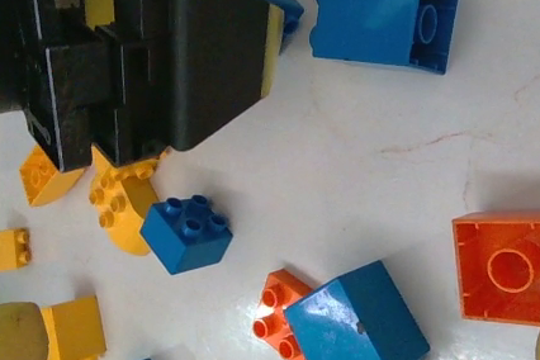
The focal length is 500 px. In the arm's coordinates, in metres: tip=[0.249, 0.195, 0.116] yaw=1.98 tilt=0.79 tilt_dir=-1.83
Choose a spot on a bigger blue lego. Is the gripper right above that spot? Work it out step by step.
Bigger blue lego: pixel (361, 341)
Going straight down, the gripper lands at: (452, 255)
Error right in the image ≈ -0.028 m
Error up in the image ≈ -0.032 m
Image right, in the arm's axes = (cos(yaw), sin(yaw)) = (cos(1.98), sin(1.98)) = (-0.398, 0.917)
Image up, in the arm's axes = (-sin(yaw), cos(yaw)) = (-0.917, -0.398)
Move = error right × image right + error up × image up = -0.028 × (-0.398, 0.917) + (-0.032) × (-0.917, -0.398) = (0.040, -0.013) m
Goal = tip + move = (0.249, 0.195) + (0.040, -0.013) = (0.289, 0.182) m
Length of the move = √(0.040² + (-0.013)²) = 0.042 m
Lined up (within 0.02 m)? 0.042 ≥ 0.02, so no
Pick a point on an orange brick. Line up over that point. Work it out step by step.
Orange brick: pixel (525, 264)
Going straight down, the gripper lands at: (452, 255)
Error right in the image ≈ 0.021 m
Error up in the image ≈ 0.000 m
Image right, in the arm's axes = (cos(yaw), sin(yaw)) = (cos(1.98), sin(1.98)) = (-0.398, 0.917)
Image up, in the arm's axes = (-sin(yaw), cos(yaw)) = (-0.917, -0.398)
Move = error right × image right + error up × image up = 0.021 × (-0.398, 0.917) + 0.000 × (-0.917, -0.398) = (-0.008, 0.019) m
Goal = tip + move = (0.249, 0.195) + (-0.008, 0.019) = (0.241, 0.214) m
Length of the move = √((-0.008)² + 0.019²) = 0.021 m
Lined up before the move (within 0.02 m)? 0.021 ≥ 0.02, so no
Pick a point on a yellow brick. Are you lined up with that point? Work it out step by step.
Yellow brick: pixel (4, 251)
Going straight down, the gripper lands at: (452, 255)
Error right in the image ≈ -0.359 m
Error up in the image ≈ -0.049 m
Image right, in the arm's axes = (cos(yaw), sin(yaw)) = (cos(1.98), sin(1.98)) = (-0.398, 0.917)
Image up, in the arm's axes = (-sin(yaw), cos(yaw)) = (-0.917, -0.398)
Move = error right × image right + error up × image up = -0.359 × (-0.398, 0.917) + (-0.049) × (-0.917, -0.398) = (0.188, -0.310) m
Goal = tip + move = (0.249, 0.195) + (0.188, -0.310) = (0.437, -0.115) m
Length of the move = √(0.188² + (-0.310)²) = 0.363 m
Lined up (within 0.02 m)? 0.363 ≥ 0.02, so no
